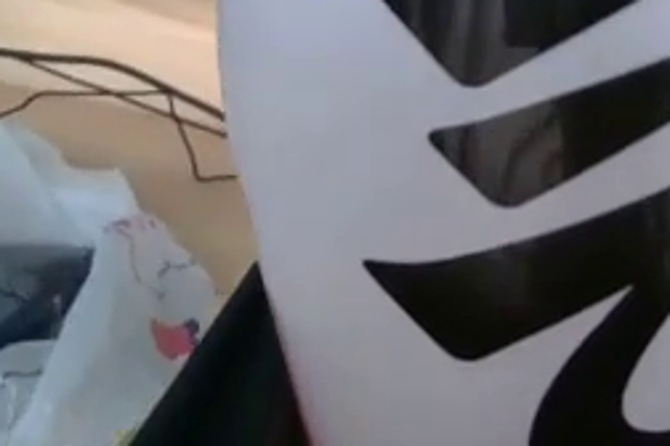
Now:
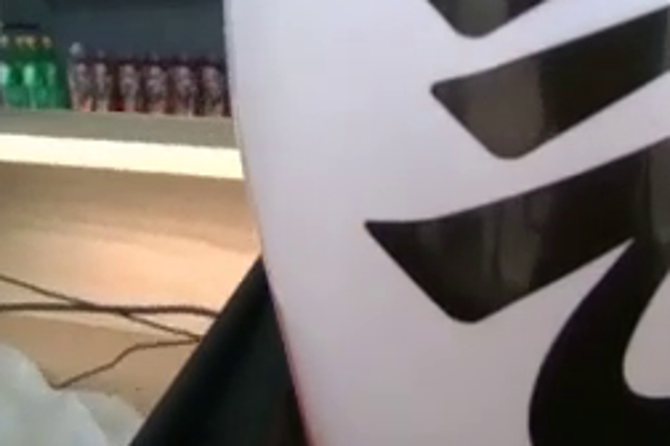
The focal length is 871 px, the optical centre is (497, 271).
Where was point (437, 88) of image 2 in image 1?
moved
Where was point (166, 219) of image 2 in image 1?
out of view
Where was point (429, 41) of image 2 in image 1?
moved
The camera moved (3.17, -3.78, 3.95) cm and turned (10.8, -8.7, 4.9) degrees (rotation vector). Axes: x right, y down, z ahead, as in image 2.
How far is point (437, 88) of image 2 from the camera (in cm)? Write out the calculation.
Same point in image 1: it moved, so can't triangulate
Depth ≈ 6.3 cm
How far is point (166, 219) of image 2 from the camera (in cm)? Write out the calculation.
Same point in image 1: out of view, so can't triangulate
Depth ≈ 68.5 cm
